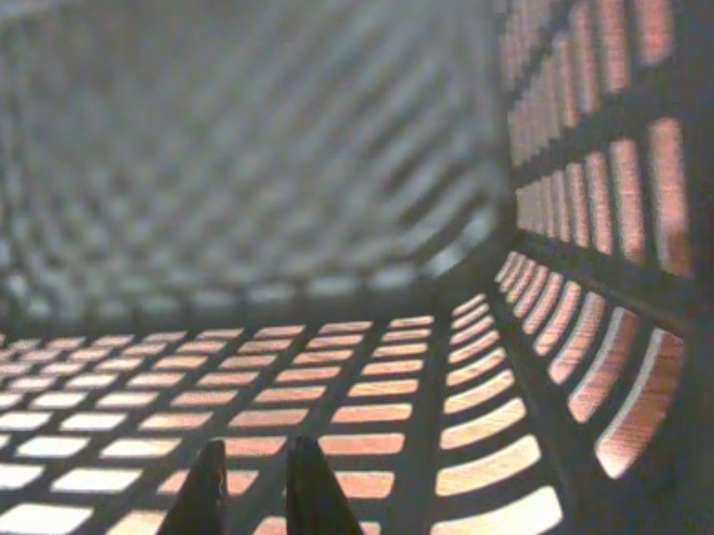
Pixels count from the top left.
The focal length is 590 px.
If I'm looking through this camera, how far away is the surface at (185, 128)?
1) 23.1 cm
2) 34.3 cm
3) 15.5 cm
2
depth from camera for the surface at (163, 31)
1) 23.5 cm
2) 33.9 cm
2
how far between the surface at (137, 329) and the surface at (130, 97)
1) 40.1 cm
2) 8.7 cm
3) 14.5 cm
4) 24.1 cm
3
I want to know how far the surface at (83, 260) is from the surface at (402, 283).
1) 20.6 cm
2) 10.1 cm
3) 42.0 cm
4) 5.0 cm
1
What distance separates the surface at (402, 283) from the camera?
1) 32.6 cm
2) 94.4 cm
3) 55.5 cm
1
How far is it from the surface at (178, 0) over to the surface at (163, 31)?
2.0 cm
